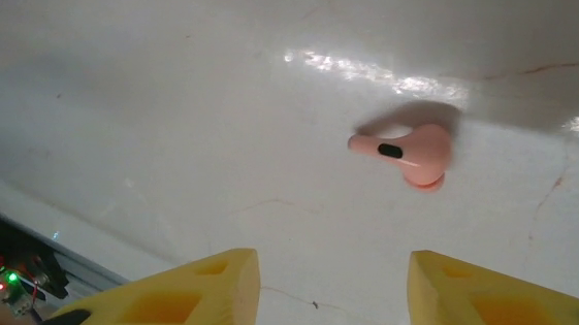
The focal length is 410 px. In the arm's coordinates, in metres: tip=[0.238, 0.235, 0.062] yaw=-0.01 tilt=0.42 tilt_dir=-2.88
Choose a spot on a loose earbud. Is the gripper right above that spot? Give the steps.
Loose earbud: pixel (408, 152)
Where the gripper would land: (392, 155)
Error right in the image ≈ 0.007 m
Error up in the image ≈ 0.014 m
Image right, in the arm's axes = (cos(yaw), sin(yaw)) = (cos(-0.01), sin(-0.01)) = (1.000, -0.010)
Image up, in the arm's axes = (-sin(yaw), cos(yaw)) = (0.010, 1.000)
Move = error right × image right + error up × image up = 0.007 × (1.000, -0.010) + 0.014 × (0.010, 1.000) = (0.007, 0.014) m
Goal = tip + move = (0.238, 0.235) + (0.007, 0.014) = (0.245, 0.249) m
Distance to move = √(0.007² + 0.014²) = 0.016 m
Lined up (within 0.02 m)? 0.016 < 0.02, so yes
